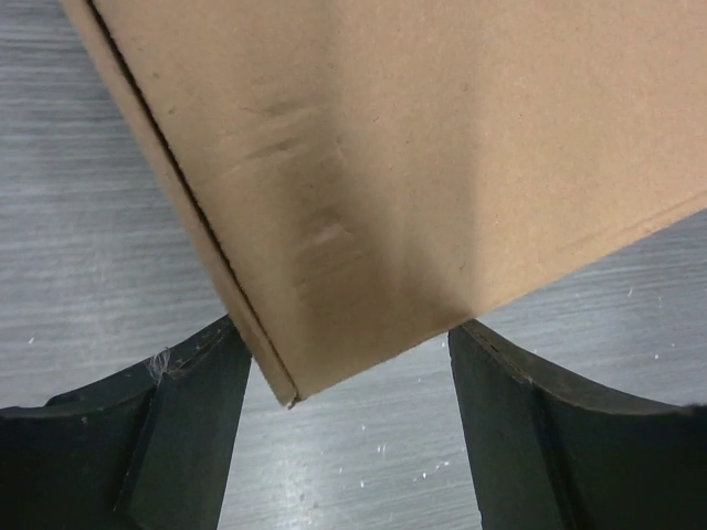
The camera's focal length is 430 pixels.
Operator: how far ahead along the gripper direction is the box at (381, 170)
Measure in millimeters.
Robot: 11 millimetres
Operator: What side-to-side motion aligns the claw with the box? Measure in millimeters.
Robot: Right by 10 millimetres
